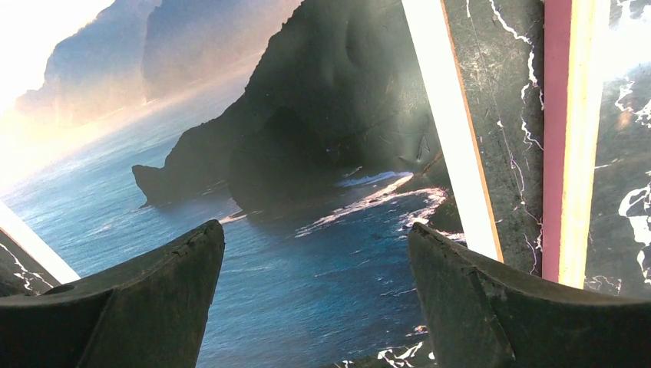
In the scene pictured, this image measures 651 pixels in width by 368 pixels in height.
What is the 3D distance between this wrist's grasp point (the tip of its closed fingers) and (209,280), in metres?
0.049

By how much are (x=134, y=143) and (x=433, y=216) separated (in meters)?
0.185

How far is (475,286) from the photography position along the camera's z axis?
0.277ft

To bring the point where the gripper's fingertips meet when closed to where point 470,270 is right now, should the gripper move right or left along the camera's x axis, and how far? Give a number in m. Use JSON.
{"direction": "right", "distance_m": 0.043}

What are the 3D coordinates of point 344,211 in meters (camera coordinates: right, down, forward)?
(0.016, 0.015, 0.209)

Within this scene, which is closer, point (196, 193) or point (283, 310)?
point (196, 193)

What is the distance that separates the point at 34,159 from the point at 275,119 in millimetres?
148

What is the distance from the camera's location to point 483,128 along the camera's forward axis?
18.6 centimetres

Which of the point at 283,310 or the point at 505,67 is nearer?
the point at 505,67

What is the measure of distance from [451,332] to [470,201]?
0.401 ft

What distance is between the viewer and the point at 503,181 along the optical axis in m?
0.202

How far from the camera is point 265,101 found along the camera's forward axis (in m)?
0.176

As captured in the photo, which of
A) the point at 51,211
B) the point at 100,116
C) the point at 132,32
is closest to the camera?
the point at 132,32

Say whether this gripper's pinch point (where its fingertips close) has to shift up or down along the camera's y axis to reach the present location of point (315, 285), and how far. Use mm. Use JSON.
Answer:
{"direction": "down", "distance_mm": 54}

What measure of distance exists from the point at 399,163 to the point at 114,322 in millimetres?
158

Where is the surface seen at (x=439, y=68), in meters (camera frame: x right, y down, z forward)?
(0.061, -0.060, 0.167)

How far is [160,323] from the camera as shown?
8.9 cm

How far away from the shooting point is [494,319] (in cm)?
7.6

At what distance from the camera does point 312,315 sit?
257mm

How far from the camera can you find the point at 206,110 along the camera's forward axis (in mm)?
179

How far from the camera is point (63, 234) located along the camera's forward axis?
0.729ft

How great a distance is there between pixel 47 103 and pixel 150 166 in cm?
6.1

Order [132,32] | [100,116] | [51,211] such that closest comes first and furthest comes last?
[132,32], [100,116], [51,211]

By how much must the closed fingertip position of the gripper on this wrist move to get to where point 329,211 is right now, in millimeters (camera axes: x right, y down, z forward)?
(9, -2, 60)

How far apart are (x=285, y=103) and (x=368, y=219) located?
0.293 feet

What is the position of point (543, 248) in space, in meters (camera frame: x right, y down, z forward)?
(0.152, 0.041, 0.222)

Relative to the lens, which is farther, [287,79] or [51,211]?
[51,211]
